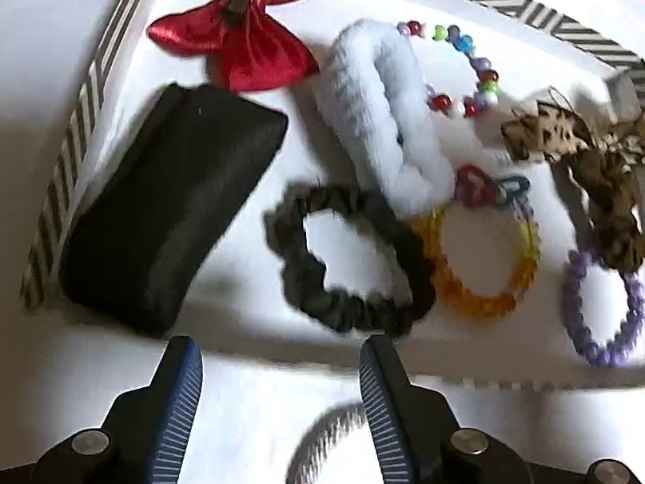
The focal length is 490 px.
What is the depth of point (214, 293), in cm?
19.0
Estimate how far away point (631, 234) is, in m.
0.22
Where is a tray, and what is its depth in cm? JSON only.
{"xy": [235, 312], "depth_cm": 18.9}
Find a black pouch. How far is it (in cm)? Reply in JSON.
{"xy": [200, 153], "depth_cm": 18.0}
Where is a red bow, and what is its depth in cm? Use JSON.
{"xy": [262, 55], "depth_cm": 21.2}
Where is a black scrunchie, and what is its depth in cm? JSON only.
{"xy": [337, 308], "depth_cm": 18.8}
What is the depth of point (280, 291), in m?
0.20
